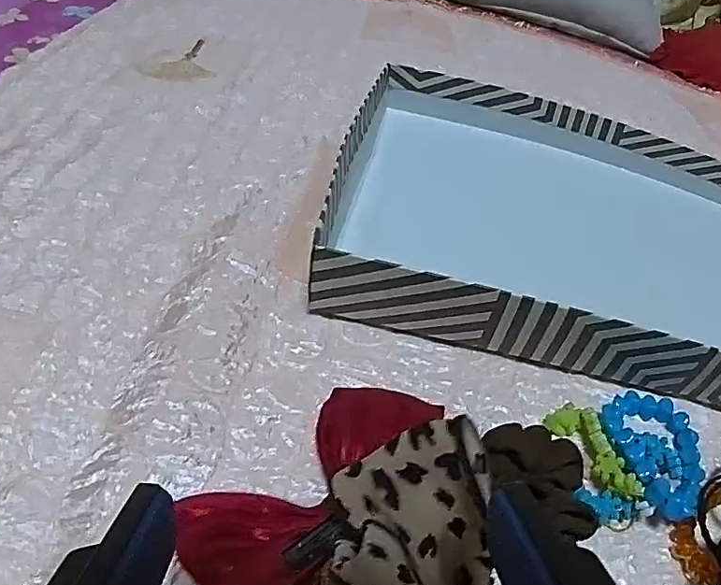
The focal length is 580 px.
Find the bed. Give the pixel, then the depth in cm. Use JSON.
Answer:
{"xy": [51, 241], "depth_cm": 26.8}

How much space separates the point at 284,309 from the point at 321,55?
32.5cm

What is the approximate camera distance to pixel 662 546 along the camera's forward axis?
190 millimetres

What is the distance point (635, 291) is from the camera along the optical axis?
11.79 inches

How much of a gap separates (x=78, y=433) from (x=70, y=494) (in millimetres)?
26

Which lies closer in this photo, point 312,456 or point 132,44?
point 312,456

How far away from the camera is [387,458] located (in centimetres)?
14.6

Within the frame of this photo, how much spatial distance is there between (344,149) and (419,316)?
103 millimetres

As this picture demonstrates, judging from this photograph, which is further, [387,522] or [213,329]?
[213,329]

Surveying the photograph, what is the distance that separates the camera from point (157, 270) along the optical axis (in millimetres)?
262

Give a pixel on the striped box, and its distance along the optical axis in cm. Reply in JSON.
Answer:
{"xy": [566, 335], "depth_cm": 23.1}

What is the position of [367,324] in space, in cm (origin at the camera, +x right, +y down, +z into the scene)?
(0.3, 1.4, 25.2)

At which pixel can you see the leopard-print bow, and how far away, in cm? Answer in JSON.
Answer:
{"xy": [416, 540], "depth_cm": 14.0}

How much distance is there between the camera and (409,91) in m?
0.399

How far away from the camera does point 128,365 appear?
0.219 metres

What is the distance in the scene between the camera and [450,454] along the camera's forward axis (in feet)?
0.452

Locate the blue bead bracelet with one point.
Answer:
(650,456)

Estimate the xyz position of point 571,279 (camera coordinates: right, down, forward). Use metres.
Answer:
(0.114, -0.008, 0.297)

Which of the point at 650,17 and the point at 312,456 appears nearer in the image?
the point at 312,456

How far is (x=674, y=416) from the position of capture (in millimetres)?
230

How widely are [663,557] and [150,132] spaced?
37.8cm
